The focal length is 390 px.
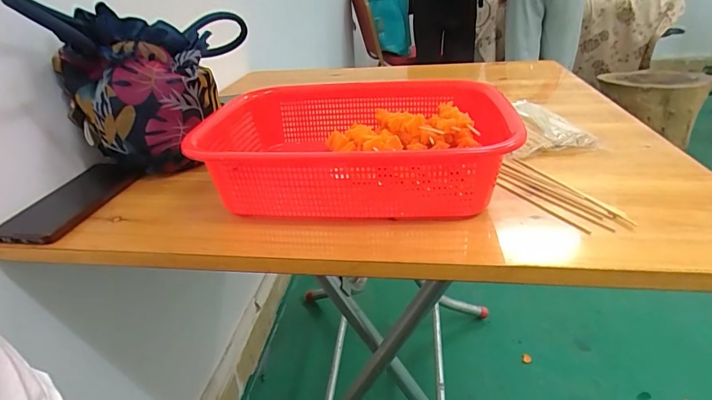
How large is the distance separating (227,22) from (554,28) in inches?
76.36

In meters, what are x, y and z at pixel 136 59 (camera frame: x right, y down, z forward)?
(-0.263, -0.169, 0.465)

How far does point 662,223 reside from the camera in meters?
0.359

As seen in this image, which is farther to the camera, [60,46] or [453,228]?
[60,46]

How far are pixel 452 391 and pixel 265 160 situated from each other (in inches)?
37.55

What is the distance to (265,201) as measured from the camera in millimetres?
390

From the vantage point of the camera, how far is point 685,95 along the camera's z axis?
1778 millimetres

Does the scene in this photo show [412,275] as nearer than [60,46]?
Yes

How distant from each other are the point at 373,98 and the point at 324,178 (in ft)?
0.697

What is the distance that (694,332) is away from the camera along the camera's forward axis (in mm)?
1118

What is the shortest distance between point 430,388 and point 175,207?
34.05 inches

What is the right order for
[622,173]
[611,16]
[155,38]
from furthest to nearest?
1. [611,16]
2. [155,38]
3. [622,173]

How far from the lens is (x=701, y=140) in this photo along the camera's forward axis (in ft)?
6.715

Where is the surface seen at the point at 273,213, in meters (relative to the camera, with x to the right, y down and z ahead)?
(-0.085, 0.014, 0.398)

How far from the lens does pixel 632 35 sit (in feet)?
6.789

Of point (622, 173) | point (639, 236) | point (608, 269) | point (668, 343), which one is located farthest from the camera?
point (668, 343)

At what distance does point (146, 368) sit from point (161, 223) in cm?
36.7

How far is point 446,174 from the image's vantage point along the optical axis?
0.345 m

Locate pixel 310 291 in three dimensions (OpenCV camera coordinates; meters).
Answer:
(-0.151, 0.305, 1.285)

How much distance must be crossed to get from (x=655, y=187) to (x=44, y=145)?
716 mm

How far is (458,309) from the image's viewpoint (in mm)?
1127

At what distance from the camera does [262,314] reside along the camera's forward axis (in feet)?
3.540

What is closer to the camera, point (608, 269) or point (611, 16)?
point (608, 269)
